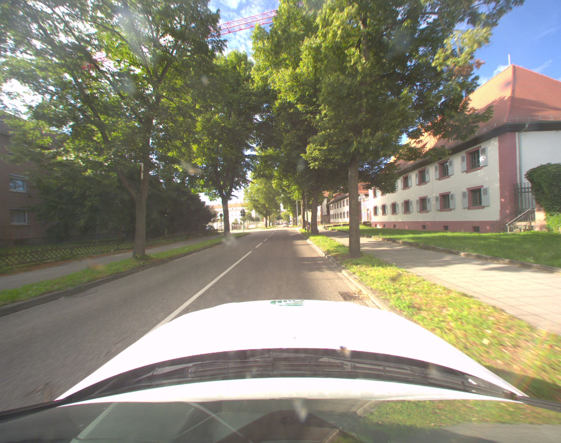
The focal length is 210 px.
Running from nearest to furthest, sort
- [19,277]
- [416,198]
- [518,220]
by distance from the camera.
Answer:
1. [19,277]
2. [518,220]
3. [416,198]

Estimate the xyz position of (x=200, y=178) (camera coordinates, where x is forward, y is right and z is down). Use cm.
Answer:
(2005, -800, -393)

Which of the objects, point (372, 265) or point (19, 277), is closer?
point (372, 265)

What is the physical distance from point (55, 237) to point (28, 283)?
1586cm

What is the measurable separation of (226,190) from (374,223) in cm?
2509

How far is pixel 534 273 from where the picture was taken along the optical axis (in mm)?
4645

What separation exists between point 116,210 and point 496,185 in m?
29.2

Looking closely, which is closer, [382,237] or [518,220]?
[382,237]

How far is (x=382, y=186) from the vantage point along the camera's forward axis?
58.9 feet

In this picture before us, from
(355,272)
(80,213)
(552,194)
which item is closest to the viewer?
(355,272)

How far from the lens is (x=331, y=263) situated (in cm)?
747

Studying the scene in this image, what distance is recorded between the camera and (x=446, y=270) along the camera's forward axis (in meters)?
5.34

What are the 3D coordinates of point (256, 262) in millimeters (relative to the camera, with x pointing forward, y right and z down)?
(8018, -1054, 1573)

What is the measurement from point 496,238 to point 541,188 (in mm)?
5649

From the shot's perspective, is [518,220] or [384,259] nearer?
[384,259]

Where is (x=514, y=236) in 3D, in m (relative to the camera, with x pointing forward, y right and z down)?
(10.74, 11.79, 0.80)

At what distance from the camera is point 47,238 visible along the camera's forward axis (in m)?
19.7

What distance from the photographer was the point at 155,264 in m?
8.48

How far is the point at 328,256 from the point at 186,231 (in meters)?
19.8

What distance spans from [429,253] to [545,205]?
1036 cm

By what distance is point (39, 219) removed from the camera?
1549 cm

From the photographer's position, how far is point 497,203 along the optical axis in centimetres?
1481

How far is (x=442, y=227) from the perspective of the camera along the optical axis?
2004 cm
